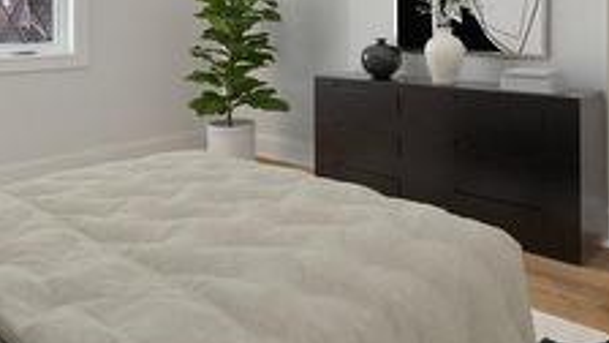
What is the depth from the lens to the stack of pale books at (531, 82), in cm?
320.3
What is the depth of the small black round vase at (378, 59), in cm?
378.7
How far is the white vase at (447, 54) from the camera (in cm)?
354.9
